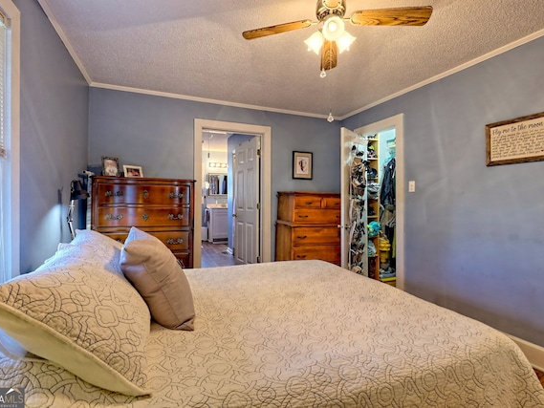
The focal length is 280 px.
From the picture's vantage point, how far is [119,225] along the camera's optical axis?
2636 mm

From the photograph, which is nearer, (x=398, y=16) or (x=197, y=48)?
(x=398, y=16)

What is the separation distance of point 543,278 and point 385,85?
2181mm

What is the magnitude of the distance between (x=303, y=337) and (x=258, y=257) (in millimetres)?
2837

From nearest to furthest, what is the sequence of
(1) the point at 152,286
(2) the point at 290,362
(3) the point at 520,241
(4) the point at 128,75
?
(2) the point at 290,362 < (1) the point at 152,286 < (3) the point at 520,241 < (4) the point at 128,75

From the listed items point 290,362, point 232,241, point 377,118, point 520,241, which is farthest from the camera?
point 232,241

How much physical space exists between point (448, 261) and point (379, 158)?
2.01 metres

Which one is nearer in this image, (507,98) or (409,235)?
(507,98)

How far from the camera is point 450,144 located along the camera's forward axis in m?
2.70

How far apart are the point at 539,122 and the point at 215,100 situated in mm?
3086

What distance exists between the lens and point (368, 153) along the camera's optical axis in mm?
4220

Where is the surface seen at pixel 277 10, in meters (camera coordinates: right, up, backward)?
(0.04, 1.25, -1.83)

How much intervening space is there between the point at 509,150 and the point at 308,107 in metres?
2.23

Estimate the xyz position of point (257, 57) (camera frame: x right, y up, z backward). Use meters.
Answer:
(-0.12, 1.26, -2.43)

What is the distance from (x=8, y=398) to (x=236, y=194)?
169 inches

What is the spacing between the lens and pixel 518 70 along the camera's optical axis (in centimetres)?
221

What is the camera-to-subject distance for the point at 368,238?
3.86 meters

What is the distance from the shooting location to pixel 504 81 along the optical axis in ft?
7.54

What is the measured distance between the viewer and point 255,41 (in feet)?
7.13

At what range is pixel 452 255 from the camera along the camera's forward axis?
2669 mm

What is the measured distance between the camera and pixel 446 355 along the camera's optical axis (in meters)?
0.95

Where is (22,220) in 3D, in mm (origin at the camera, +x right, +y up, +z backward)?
(-1338, -87, -1504)

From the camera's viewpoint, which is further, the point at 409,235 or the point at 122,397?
the point at 409,235
